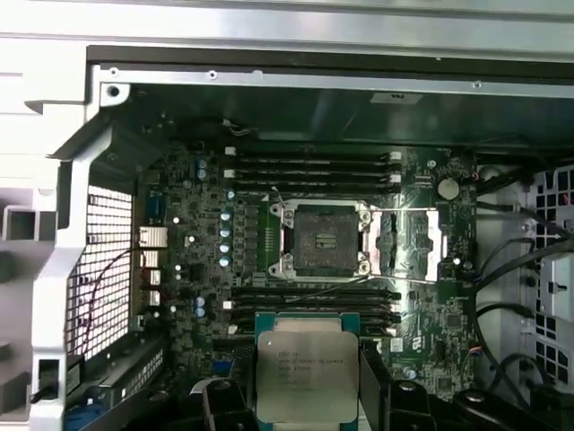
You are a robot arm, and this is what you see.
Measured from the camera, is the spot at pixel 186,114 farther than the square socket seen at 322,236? no
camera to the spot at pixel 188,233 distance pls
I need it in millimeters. Depth: 326 millimeters.
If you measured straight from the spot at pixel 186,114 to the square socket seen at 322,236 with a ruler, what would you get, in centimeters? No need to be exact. About 16 centimeters apart.
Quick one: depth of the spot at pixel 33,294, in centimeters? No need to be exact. Estimated at 17 centimeters.
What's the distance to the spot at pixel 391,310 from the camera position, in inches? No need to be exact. Maybe 12 inches.
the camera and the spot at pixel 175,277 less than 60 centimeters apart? yes
